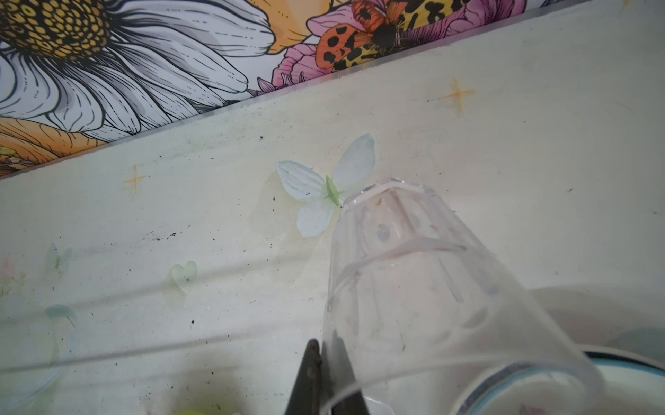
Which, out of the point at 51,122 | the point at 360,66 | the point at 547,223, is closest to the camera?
the point at 547,223

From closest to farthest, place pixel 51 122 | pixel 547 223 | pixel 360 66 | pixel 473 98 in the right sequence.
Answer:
pixel 547 223 < pixel 473 98 < pixel 360 66 < pixel 51 122

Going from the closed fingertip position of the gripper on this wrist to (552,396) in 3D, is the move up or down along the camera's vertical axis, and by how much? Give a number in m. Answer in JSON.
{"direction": "down", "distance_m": 0.056}

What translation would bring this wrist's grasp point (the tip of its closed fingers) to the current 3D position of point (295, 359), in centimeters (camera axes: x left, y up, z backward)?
(2.8, -7.6, -13.1)

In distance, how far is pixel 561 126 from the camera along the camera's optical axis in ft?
0.66

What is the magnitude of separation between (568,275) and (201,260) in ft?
1.12

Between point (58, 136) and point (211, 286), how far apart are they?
0.29m

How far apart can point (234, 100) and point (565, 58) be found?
33.8 cm

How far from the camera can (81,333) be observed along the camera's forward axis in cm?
28.3

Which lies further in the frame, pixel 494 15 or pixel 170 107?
pixel 170 107

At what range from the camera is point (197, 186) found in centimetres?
27.1

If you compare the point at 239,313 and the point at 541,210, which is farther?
the point at 239,313

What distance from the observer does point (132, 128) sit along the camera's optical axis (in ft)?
1.02

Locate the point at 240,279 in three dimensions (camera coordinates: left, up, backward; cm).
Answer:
(9.0, -6.0, -24.7)

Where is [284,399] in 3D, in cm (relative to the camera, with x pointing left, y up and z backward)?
(3.9, -16.2, -22.3)

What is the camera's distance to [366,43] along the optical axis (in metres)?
0.24

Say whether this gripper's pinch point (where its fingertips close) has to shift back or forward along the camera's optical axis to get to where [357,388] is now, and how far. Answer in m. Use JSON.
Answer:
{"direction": "back", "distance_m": 0.026}

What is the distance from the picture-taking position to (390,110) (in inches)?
9.17

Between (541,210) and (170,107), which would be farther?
(170,107)

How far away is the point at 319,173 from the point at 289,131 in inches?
2.27

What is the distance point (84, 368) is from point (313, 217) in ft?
1.07

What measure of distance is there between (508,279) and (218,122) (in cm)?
33.1

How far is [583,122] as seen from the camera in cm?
19.7

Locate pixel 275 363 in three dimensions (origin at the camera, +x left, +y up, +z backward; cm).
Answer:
(4.9, -13.3, -22.9)

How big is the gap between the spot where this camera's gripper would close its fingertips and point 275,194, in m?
0.18

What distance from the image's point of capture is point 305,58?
24.8 cm

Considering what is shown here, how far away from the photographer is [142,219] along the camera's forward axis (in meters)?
0.28
